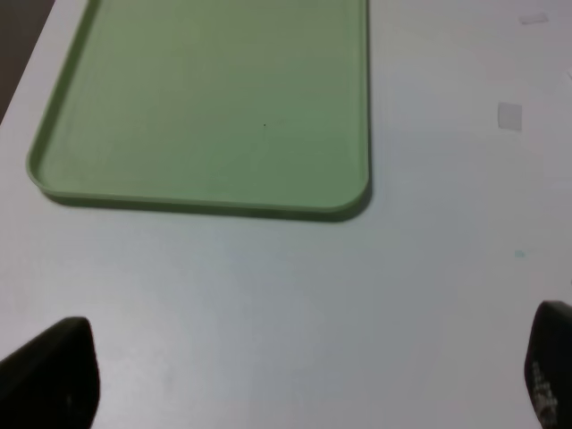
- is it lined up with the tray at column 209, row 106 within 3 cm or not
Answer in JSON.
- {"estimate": false}
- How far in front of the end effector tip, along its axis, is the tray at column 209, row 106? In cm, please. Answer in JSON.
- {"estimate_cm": 34.0}
